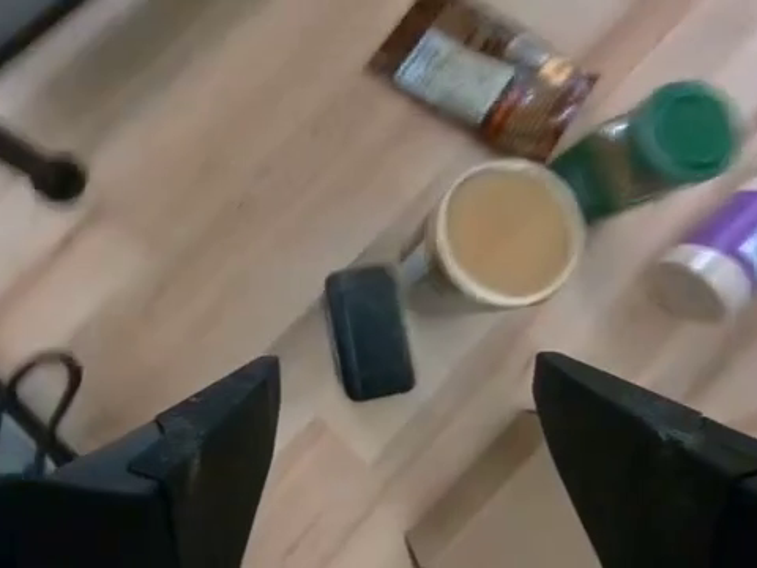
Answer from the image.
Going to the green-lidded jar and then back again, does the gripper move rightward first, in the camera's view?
Yes
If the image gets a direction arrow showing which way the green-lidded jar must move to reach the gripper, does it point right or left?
Left
